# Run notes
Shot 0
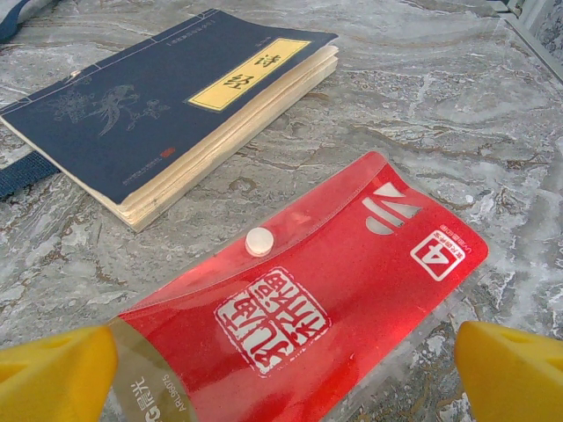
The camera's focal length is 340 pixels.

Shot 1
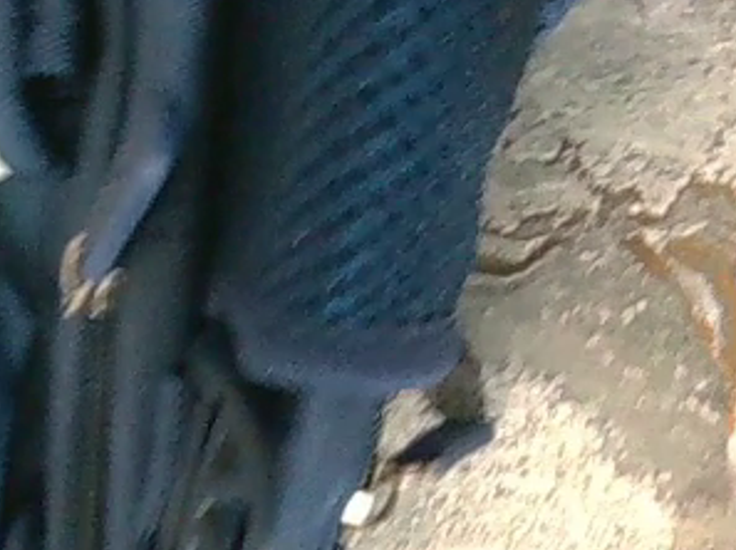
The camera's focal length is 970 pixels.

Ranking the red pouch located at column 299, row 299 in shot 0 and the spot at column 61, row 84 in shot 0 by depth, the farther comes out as the spot at column 61, row 84 in shot 0.
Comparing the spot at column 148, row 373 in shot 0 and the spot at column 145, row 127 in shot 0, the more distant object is the spot at column 145, row 127 in shot 0.
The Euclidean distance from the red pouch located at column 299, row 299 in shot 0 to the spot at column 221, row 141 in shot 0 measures 9.8 centimetres.
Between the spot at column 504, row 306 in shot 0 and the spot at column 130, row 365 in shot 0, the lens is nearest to the spot at column 130, row 365 in shot 0.
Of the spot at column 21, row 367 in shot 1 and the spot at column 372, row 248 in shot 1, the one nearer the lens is the spot at column 372, row 248 in shot 1.
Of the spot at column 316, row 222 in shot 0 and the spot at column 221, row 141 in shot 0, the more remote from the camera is the spot at column 221, row 141 in shot 0.
